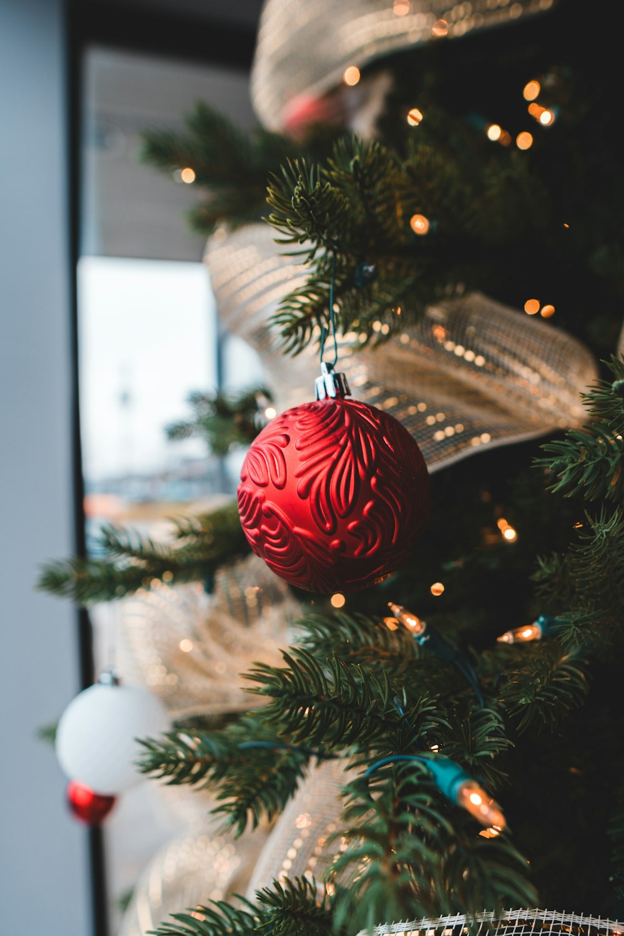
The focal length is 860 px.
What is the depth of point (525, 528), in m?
0.474
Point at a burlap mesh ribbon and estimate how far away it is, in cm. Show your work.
Position in the image: (421, 362)
Endpoints: (213, 289), (584, 413)
Apparent size = sqrt((584 - 213)^2 + (413 - 289)^2) = 391 px
Actual size ≈ 22.3 cm
Distance from the camera = focal length * actual size / apparent size = 860 * 22.3 / 391 = 49.0 cm
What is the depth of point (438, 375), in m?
0.507
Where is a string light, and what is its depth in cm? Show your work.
Position in the image: (453, 787)
Endpoints: (384, 757), (506, 823)
Apparent size = sqrt((506 - 384)^2 + (823 - 757)^2) = 139 px
Actual size ≈ 4.6 cm
Distance from the camera = focal length * actual size / apparent size = 860 * 4.6 / 139 = 28.5 cm
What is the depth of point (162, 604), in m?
0.648
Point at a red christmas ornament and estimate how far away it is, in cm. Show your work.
Position in the image: (334, 492)
Endpoints: (326, 591), (341, 374)
Apparent size = sqrt((341 - 326)^2 + (591 - 374)^2) = 218 px
Actual size ≈ 9.1 cm
Distance from the camera = focal length * actual size / apparent size = 860 * 9.1 / 218 = 35.9 cm
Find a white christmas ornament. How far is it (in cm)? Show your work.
Position in the image: (108, 734)
Endpoints: (78, 780), (136, 686)
Apparent size = sqrt((136 - 78)^2 + (780 - 686)^2) = 110 px
Actual size ≈ 6.8 cm
Distance from the camera = focal length * actual size / apparent size = 860 * 6.8 / 110 = 53.2 cm
